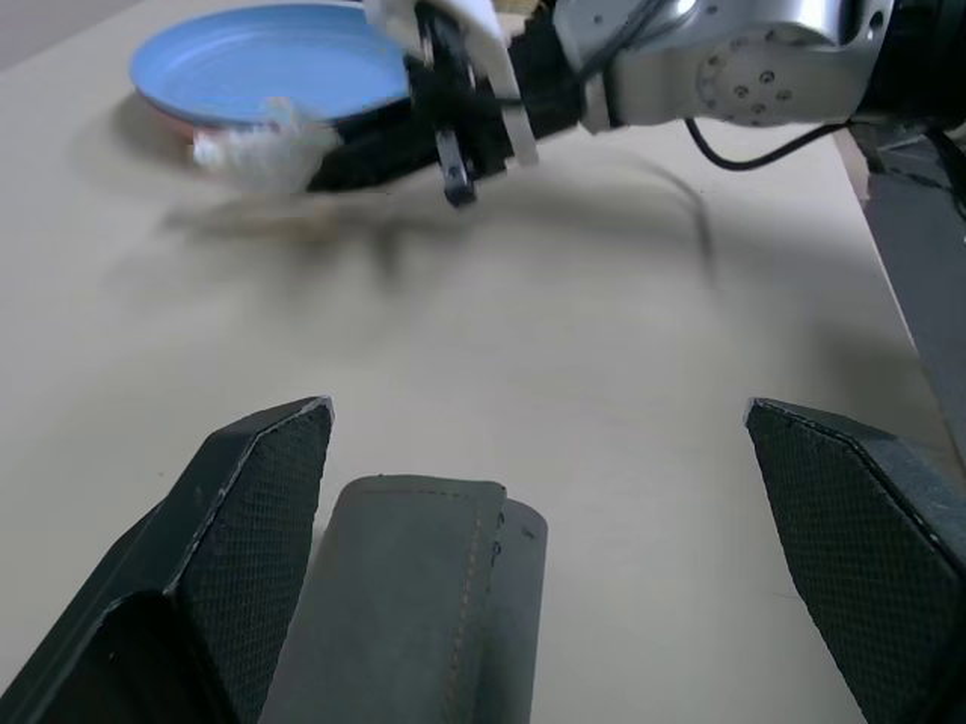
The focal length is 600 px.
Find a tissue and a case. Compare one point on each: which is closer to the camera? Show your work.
Tissue: pixel (260, 147), depth ~ 28.1 cm
Case: pixel (415, 604), depth ~ 15.0 cm
Depths: 15.0 < 28.1
Answer: case
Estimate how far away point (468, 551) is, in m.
0.157
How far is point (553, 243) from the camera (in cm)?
30.3
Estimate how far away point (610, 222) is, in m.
0.318
